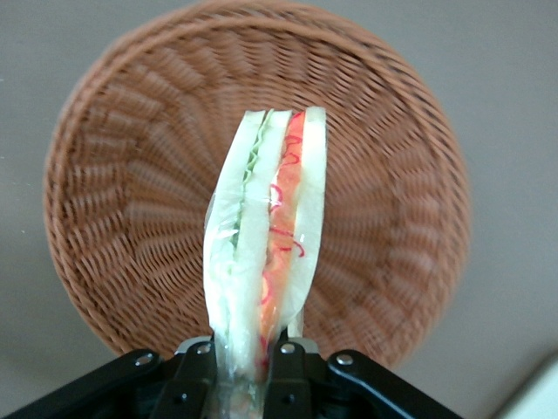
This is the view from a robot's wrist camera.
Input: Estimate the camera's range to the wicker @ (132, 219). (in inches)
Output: around 10.9 in
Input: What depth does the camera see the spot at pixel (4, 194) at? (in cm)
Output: around 29.3 cm
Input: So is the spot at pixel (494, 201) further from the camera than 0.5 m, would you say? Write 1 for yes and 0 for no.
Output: 0
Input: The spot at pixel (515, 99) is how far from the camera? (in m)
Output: around 0.258 m
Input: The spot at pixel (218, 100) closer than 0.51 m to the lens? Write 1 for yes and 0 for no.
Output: 1
